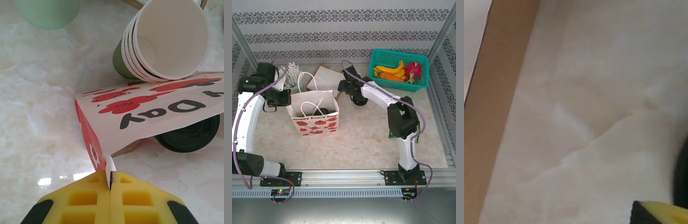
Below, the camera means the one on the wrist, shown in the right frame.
Question: Roughly how far is point x=592, y=95 from point x=599, y=65 in the actual scene (centimetres)? Format: JSON
Answer: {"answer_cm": 1.5}

Question: Roughly how far is point x=671, y=110 from point x=685, y=11 in the actual scene (centimetres)? Format: JSON
Answer: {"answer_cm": 4.7}

Question: Roughly how far is point x=623, y=131 from point x=599, y=141 in the actual scene (centimetres)? Format: JSON
Answer: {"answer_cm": 1.3}

